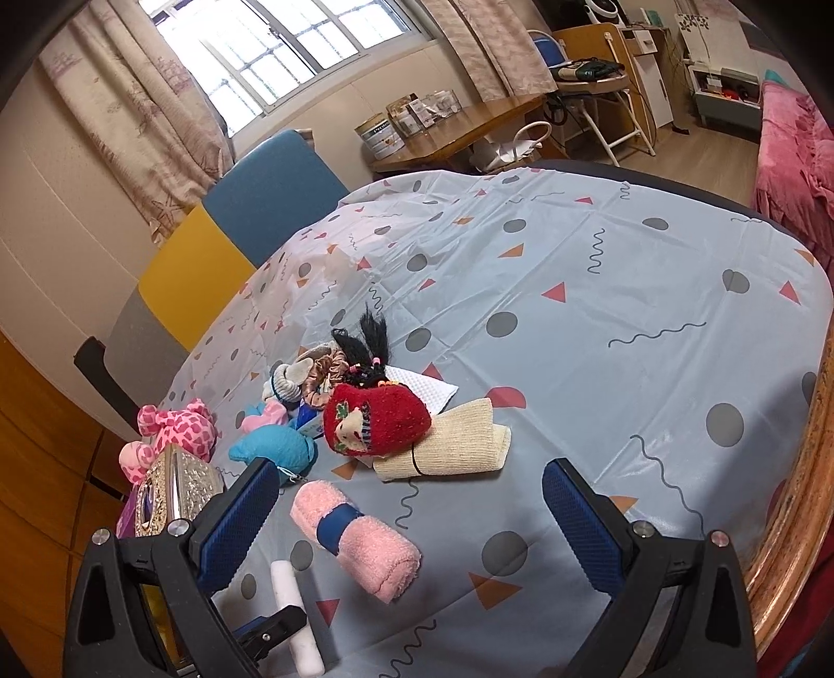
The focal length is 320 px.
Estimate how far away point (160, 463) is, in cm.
30.3
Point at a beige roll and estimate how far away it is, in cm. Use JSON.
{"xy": [462, 441], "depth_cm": 20.1}
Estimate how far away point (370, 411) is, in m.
0.220
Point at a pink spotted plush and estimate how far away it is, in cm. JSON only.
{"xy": [189, 427], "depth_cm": 40.6}
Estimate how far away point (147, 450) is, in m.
0.327
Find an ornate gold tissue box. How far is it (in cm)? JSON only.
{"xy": [181, 483], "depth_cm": 27.9}
